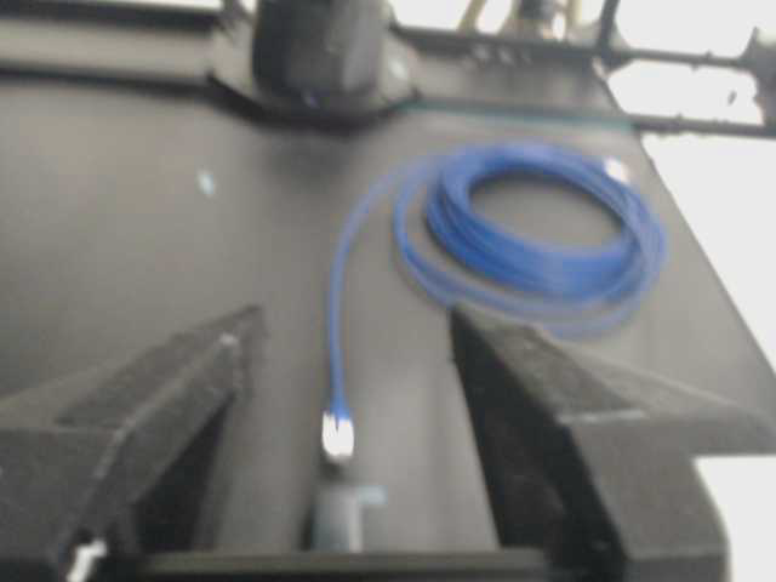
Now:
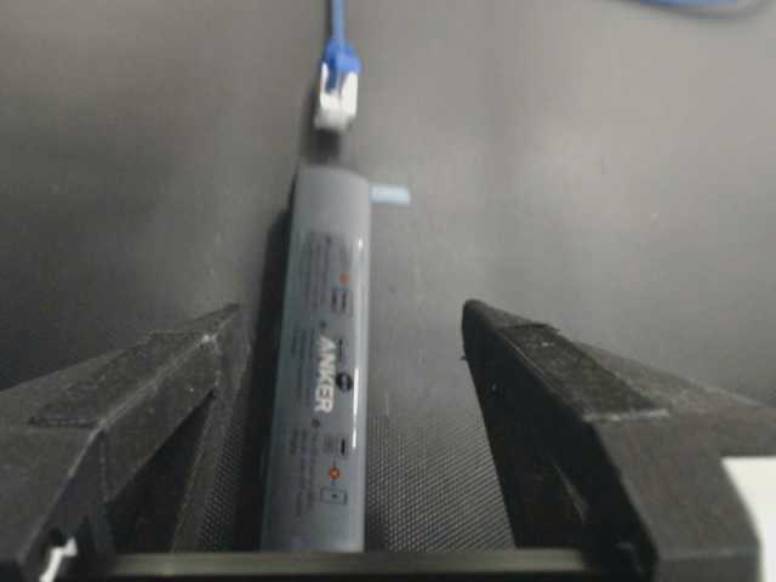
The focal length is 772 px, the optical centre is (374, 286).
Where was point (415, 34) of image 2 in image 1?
[394, 398]
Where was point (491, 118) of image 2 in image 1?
[448, 458]
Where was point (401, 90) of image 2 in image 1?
[386, 445]
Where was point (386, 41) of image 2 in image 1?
[374, 408]
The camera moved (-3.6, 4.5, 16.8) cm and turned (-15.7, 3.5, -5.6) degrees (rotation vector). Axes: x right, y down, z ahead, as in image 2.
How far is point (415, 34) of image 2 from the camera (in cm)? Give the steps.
Same point in image 1: (394, 398)
Lens distortion: small
Corrected for the turn = (394, 398) rotated by (15.7, -3.5, 5.6) degrees = (346, 184)
Disparity in y = 184 - 34 = 150 px
Pixels from centre = 184 - 286 = -102 px
Depth = (focal length · move down - pixels from centre · move ahead) / disparity = (772 · 4.5 - (-102) · 16.8) / 150 = (3474 - (-1713.6)) / 150 = 5187.6 / 150 = 34.6 cm
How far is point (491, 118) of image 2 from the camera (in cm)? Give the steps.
Same point in image 1: (448, 458)
Lens distortion: small
Corrected for the turn = (448, 458) rotated by (15.7, -3.5, 5.6) degrees = (393, 248)
Disparity in y = 248 - 118 = 130 px
Pixels from centre = 248 - 286 = -38 px
Depth = (focal length · move down - pixels from centre · move ahead) / disparity = (772 · 4.5 - (-38) · 16.8) / 130 = (3474 - (-638.4)) / 130 = 4112.4 / 130 = 31.6 cm
